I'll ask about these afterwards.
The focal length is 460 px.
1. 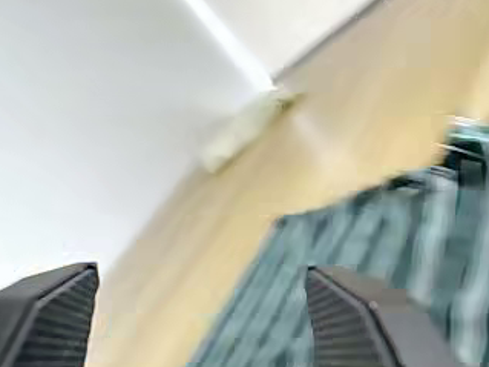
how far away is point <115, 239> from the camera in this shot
32.4in

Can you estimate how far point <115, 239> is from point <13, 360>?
31.3in

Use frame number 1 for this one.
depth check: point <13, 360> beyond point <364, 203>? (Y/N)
N

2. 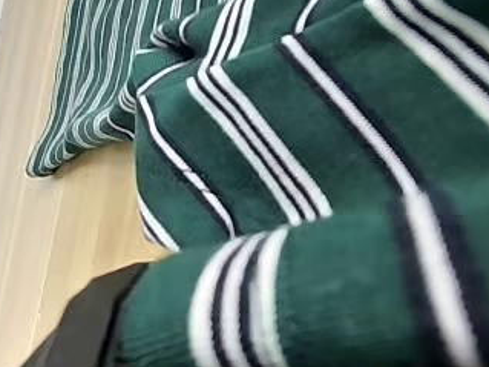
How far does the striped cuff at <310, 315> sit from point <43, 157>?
11.0in

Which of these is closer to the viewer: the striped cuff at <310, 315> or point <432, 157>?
The striped cuff at <310, 315>

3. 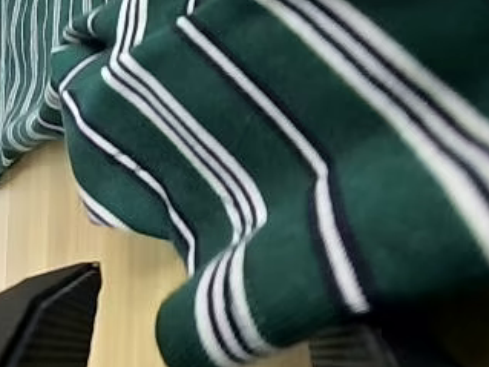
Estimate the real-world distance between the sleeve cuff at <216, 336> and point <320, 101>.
1.9in

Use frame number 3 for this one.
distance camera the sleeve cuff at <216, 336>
3.3in

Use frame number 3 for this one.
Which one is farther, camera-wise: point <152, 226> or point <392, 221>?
Point <152, 226>

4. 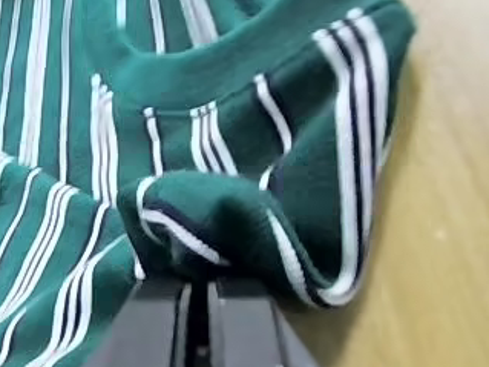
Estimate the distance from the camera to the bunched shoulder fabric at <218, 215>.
3.5in

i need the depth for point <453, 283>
3.8in

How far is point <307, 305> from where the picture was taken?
3.7in

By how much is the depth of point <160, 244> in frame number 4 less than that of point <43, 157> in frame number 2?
8.1in

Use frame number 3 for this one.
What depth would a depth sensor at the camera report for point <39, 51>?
9.5in

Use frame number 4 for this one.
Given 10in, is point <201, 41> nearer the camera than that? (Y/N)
Y

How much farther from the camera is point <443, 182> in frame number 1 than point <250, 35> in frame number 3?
8.3in

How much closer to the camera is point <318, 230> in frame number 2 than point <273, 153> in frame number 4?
1.9in

